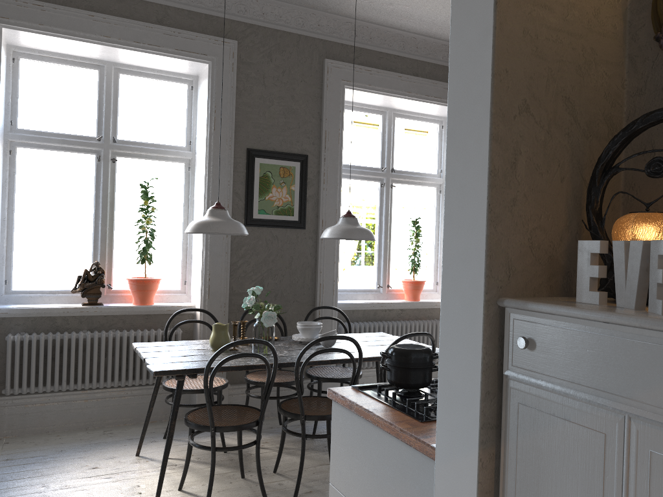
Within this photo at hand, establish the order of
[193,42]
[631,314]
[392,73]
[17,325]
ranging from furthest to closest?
[392,73] > [193,42] > [17,325] > [631,314]

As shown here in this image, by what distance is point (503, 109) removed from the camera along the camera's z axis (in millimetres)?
1362

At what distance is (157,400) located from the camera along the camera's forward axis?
14.5ft

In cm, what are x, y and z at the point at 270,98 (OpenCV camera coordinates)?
(-69, -121, 461)

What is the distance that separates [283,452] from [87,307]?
177 centimetres

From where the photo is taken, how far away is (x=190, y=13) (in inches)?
170

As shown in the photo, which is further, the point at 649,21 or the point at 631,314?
the point at 649,21

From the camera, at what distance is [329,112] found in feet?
15.8

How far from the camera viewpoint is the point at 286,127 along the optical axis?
468 centimetres

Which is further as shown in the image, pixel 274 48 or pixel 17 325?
pixel 274 48

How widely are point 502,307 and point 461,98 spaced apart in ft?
1.75

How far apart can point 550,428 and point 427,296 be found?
4.58 m

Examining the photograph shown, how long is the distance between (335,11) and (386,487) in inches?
153

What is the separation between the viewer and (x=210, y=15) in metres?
4.38

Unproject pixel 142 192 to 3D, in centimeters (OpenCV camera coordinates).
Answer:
(-165, -43, 442)

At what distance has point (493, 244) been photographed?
53.3 inches

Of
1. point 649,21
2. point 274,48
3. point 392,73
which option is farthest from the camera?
point 392,73

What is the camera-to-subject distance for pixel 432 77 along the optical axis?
533 cm

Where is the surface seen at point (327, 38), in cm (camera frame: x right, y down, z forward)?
(-24, -177, 483)

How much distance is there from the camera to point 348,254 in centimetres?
939

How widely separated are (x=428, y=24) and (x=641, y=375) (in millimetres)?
4362

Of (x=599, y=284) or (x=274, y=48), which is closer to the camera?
(x=599, y=284)

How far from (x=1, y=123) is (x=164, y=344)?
6.22 ft
